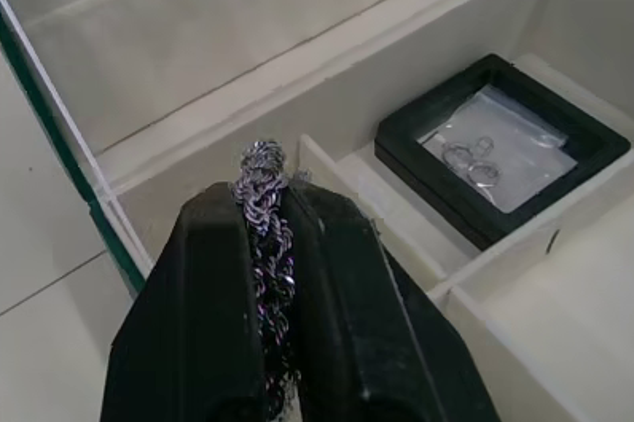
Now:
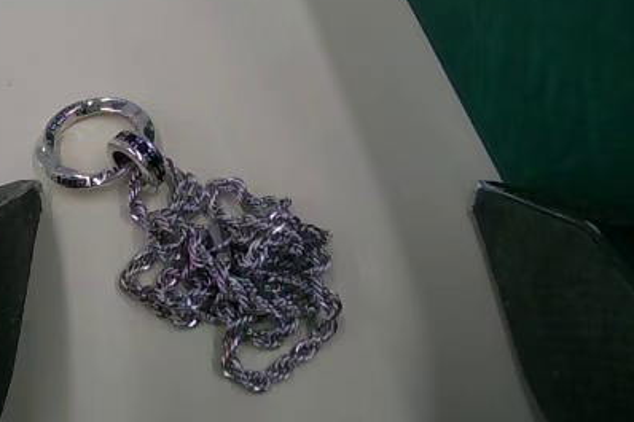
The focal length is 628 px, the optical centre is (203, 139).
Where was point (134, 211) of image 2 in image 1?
out of view
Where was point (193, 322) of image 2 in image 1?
out of view
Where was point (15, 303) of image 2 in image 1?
on the gripper
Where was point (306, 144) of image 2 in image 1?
out of view
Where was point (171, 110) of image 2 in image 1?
out of view
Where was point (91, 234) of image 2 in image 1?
out of view
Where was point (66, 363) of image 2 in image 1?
out of view
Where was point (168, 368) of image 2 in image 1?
out of view
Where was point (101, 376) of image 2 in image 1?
out of view
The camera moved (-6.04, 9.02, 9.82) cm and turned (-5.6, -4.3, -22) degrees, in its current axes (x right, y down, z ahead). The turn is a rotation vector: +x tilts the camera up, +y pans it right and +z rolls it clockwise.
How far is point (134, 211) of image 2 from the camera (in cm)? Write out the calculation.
Match in image 1: out of view, so can't triangulate
Depth by eye ≈ 10.0 cm
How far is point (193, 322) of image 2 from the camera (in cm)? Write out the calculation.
Match in image 1: out of view, so can't triangulate
Depth by eye ≈ 9.1 cm
